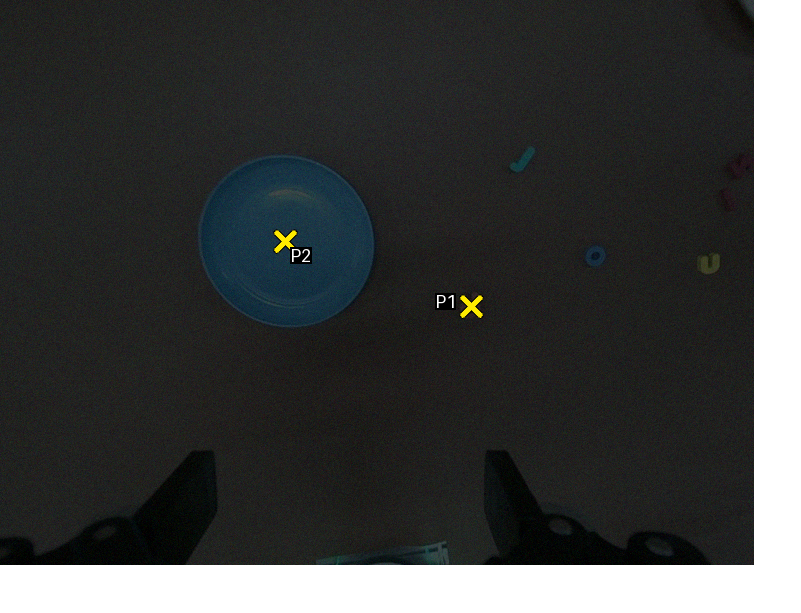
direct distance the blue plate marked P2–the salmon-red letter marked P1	9.4 inches
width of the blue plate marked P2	7.9 inches
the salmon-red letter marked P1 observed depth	22.2 inches
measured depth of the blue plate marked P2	21.0 inches
